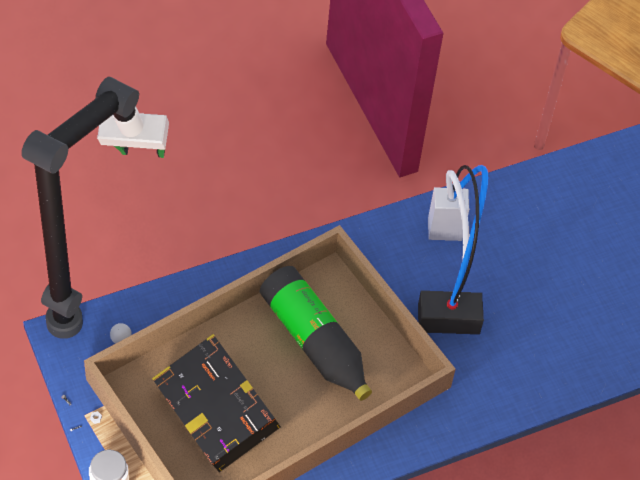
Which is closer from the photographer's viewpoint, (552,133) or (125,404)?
(125,404)

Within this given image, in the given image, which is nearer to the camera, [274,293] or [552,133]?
[274,293]

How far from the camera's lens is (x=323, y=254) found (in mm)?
3535

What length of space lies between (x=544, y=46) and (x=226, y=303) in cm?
176.5

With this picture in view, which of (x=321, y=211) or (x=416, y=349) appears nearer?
(x=416, y=349)

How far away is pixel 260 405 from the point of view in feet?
10.62

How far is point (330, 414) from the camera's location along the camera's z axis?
334.6 centimetres

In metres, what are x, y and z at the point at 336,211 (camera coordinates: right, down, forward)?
(0.043, -0.075, 4.486)

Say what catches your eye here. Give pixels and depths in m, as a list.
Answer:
- ball [120, 332]: 3.376 m
- bottle [315, 330]: 3.352 m

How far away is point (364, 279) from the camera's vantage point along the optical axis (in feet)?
11.46

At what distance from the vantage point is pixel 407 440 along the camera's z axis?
10.919ft

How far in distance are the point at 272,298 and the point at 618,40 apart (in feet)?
4.42

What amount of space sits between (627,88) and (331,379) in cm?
180.6

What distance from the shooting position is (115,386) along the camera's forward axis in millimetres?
3352

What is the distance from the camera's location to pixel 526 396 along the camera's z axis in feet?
11.15

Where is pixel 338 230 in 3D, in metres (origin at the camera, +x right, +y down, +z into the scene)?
(0.038, -0.019, 3.503)

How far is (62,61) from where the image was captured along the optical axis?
185.47 inches

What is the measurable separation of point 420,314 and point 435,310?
34mm
